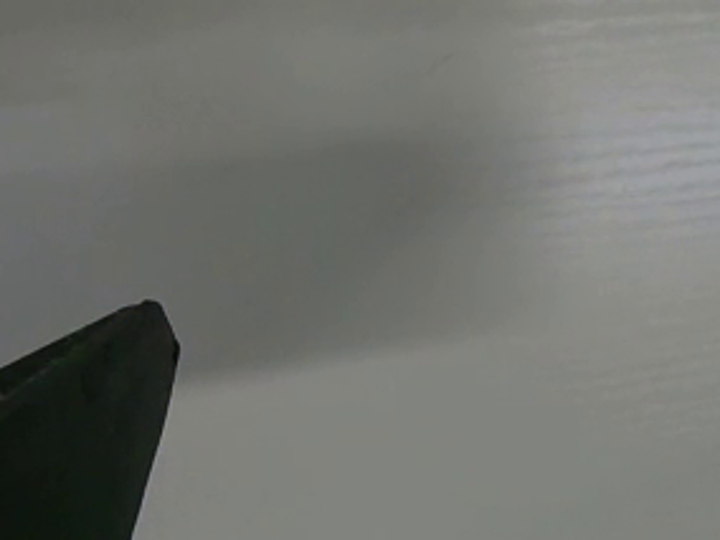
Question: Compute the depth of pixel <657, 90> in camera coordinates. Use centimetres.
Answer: approx. 19.5 centimetres

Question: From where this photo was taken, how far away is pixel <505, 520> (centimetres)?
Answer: approx. 25.1 centimetres

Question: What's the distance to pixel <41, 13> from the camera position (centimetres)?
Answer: approx. 18.1 centimetres

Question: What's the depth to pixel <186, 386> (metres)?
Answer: approx. 0.223 metres

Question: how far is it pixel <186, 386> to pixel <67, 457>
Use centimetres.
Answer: approx. 9.9 centimetres

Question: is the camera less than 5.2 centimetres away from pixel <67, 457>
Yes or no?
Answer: no

